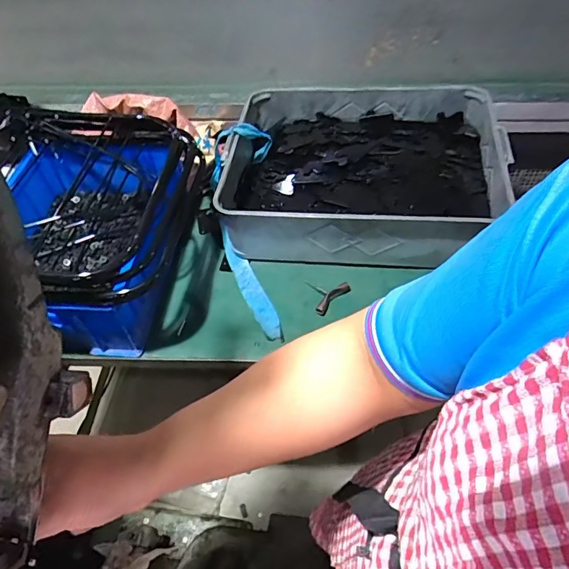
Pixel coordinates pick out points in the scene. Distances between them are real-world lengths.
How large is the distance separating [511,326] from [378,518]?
235 mm

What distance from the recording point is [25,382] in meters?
0.234

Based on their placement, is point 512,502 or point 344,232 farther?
point 344,232

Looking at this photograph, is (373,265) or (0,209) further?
(373,265)

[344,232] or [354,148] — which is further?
[354,148]

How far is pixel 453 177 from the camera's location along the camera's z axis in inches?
32.79

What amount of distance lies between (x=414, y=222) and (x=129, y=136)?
538mm

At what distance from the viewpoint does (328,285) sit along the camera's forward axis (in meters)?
0.803

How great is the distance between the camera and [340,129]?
0.948 meters

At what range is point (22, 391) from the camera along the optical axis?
0.234m

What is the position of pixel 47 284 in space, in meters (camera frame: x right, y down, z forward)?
(-0.315, 0.000, 0.605)

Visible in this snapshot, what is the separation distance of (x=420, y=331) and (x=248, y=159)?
0.727 metres

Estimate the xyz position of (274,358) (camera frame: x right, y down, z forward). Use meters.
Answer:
(-0.009, 0.062, 0.378)

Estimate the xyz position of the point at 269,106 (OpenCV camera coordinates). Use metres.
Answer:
(-0.031, -0.377, 0.963)

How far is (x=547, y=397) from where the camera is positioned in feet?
0.706

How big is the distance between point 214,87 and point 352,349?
856 millimetres

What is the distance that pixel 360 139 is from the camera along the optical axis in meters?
0.932

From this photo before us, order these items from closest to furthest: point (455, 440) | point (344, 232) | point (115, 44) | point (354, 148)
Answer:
1. point (455, 440)
2. point (344, 232)
3. point (354, 148)
4. point (115, 44)

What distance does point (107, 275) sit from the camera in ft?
2.013

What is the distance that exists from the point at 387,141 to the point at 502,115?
0.246 metres

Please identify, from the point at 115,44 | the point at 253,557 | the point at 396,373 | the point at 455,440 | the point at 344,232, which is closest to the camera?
the point at 455,440

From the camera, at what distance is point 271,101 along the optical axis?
3.122ft

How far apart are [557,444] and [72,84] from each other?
1.154 metres
